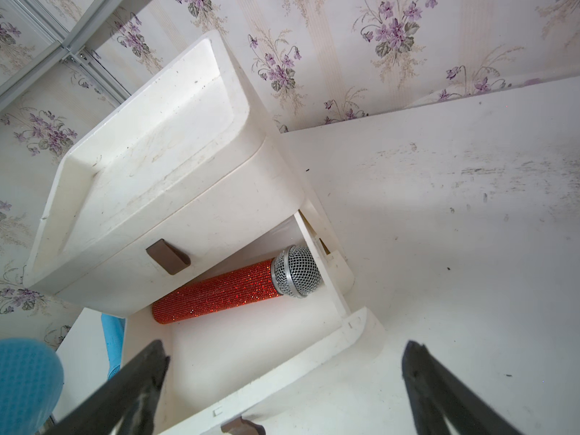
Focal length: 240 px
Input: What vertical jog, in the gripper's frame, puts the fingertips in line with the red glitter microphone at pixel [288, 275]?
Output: 6.7 cm down.
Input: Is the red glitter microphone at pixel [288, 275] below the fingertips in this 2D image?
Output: No.
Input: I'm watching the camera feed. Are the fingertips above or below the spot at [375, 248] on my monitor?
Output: Below.
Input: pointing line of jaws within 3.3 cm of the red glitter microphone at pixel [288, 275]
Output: No.
